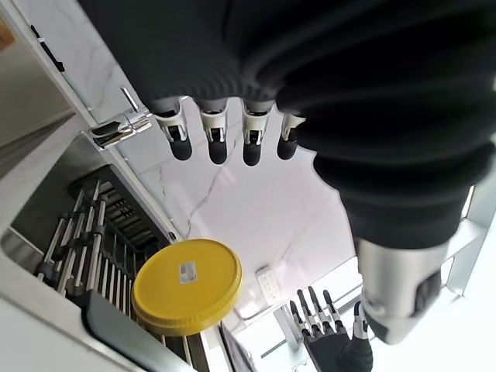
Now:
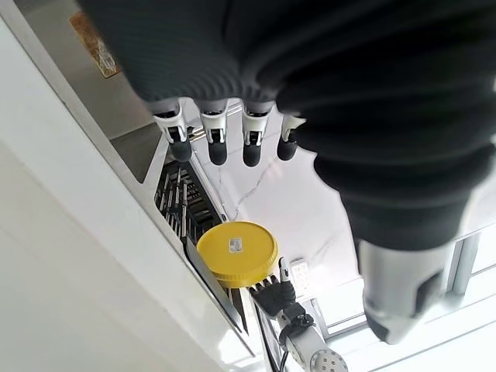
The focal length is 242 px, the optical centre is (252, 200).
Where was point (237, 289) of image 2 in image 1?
[197, 334]
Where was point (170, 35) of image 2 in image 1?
on the gripper
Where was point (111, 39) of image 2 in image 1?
on the gripper
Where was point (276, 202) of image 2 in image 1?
[233, 209]
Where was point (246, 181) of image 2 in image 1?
[198, 189]
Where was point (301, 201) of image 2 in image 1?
[261, 205]
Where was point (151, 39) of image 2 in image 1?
on the gripper
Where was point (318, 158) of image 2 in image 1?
on the gripper
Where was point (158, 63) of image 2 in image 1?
on the gripper
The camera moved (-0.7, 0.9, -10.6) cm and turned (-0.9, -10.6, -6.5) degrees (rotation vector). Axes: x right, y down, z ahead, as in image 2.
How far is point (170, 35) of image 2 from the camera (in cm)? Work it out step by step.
Match in image 1: it moves with the camera, so can't triangulate
Estimated depth ~ 6.1 cm
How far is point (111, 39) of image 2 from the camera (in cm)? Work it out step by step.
Match in image 1: it moves with the camera, so can't triangulate
Estimated depth ~ 6.5 cm
